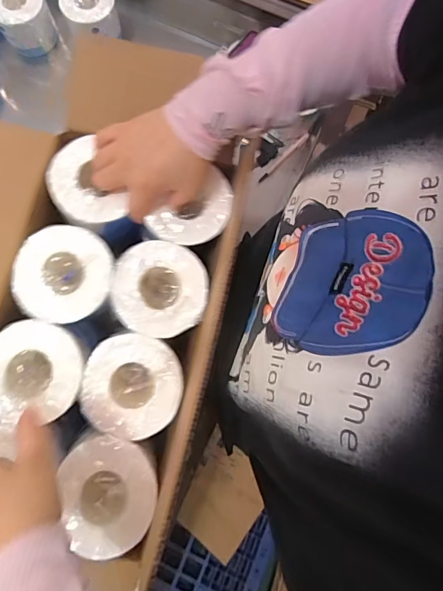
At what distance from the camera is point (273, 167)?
79.8cm

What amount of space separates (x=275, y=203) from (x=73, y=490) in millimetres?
564

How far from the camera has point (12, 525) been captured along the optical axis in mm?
281

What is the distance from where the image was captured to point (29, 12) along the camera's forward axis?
2.180 ft

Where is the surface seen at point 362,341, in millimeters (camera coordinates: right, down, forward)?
(71, 20, 236)

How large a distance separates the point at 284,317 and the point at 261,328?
0.075ft

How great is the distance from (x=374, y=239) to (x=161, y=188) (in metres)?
0.214

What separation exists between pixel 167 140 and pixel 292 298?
193 millimetres

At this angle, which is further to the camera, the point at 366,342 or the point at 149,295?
the point at 149,295

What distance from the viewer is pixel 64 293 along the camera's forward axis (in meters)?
0.436

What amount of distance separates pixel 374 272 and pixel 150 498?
0.318 meters

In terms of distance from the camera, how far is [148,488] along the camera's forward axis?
45.0cm

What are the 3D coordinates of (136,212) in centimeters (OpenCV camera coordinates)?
(-8.9, -9.0, 43.8)

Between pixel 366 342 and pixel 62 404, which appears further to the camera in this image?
pixel 62 404

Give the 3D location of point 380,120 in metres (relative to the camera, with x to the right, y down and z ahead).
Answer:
(0.112, -0.125, 0.293)

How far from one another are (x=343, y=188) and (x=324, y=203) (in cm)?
1.7

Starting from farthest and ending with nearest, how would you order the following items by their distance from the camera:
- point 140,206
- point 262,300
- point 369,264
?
point 140,206
point 262,300
point 369,264

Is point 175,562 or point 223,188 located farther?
point 175,562

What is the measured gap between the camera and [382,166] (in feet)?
0.881

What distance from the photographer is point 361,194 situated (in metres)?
0.276

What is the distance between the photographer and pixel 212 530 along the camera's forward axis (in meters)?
1.365

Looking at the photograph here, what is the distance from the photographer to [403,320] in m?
0.231

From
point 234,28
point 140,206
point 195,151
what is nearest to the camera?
point 195,151
